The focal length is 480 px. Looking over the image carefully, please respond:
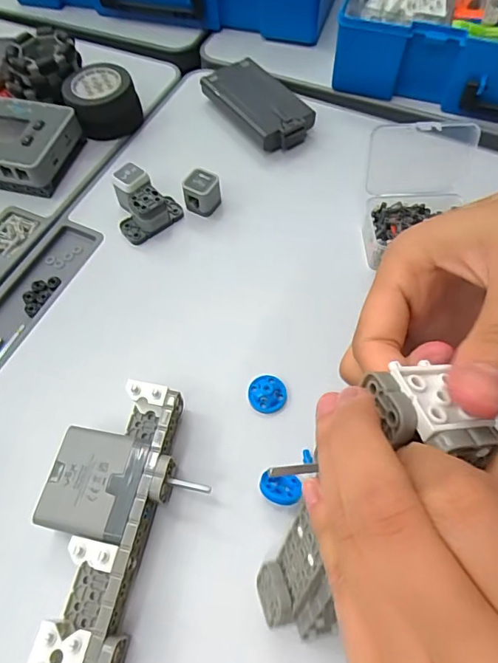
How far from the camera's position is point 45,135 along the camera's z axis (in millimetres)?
394

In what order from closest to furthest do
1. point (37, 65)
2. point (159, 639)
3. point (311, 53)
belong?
point (159, 639) → point (37, 65) → point (311, 53)

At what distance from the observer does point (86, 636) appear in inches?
8.87

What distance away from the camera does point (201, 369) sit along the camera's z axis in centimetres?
32.8

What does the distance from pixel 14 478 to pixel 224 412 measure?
13.5cm

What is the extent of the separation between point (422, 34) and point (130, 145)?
265mm

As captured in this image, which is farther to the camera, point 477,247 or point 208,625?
point 208,625

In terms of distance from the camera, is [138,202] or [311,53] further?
[311,53]

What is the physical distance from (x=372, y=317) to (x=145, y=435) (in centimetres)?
17.2

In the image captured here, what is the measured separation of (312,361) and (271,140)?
0.660ft

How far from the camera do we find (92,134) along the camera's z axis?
43.3 cm

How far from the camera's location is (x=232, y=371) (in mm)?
327

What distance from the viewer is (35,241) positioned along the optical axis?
0.382 meters

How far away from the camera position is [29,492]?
0.293 m

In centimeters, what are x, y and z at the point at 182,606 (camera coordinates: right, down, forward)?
(-3.5, 14.7, 25.7)

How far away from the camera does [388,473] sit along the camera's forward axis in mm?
112

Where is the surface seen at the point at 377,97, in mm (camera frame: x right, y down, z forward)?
(122, -222, 455)

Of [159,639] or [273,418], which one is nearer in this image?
[159,639]

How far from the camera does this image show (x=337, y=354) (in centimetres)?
33.3

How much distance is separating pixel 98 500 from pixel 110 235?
211mm

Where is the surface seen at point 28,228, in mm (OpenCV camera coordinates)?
(-178, -83, 387)

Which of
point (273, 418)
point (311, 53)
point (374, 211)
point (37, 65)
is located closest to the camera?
point (273, 418)

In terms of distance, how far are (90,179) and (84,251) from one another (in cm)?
7.6
